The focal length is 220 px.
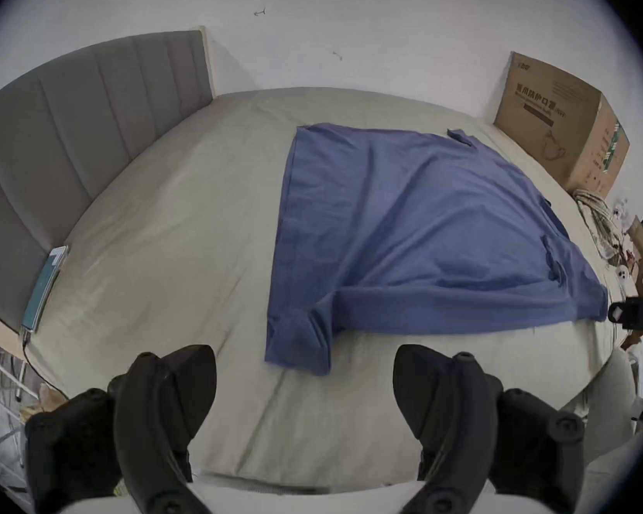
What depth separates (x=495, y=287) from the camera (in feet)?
0.680

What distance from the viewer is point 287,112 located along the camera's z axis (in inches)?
20.63

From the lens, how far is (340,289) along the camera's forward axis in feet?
0.614

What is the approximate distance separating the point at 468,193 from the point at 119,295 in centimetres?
51.7

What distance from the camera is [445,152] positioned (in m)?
0.395

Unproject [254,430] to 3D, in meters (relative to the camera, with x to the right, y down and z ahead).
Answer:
(-0.045, 0.127, 0.123)

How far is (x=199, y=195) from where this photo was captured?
281 mm

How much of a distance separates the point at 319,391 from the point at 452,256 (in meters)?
0.200

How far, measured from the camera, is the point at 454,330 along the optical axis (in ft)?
0.591

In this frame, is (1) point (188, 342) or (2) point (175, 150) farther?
(2) point (175, 150)

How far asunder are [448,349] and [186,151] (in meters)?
0.555

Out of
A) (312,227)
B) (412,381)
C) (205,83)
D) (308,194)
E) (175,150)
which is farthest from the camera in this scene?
(205,83)

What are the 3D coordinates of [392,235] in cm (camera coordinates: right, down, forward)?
(8.1, -2.4, 24.2)

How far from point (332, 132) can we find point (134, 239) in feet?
1.289

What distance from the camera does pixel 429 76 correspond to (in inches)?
28.73

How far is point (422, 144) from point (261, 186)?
34.8 centimetres

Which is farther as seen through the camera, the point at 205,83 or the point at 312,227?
the point at 205,83

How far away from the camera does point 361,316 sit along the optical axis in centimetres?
17.8

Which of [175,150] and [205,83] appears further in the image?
[205,83]

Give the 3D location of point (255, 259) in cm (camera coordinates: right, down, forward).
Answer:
(-6.8, 0.3, 21.9)

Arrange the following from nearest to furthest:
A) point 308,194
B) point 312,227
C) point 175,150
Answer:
point 312,227 < point 308,194 < point 175,150

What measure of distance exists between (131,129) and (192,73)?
41.3 cm

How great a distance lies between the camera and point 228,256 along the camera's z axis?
0.716ft
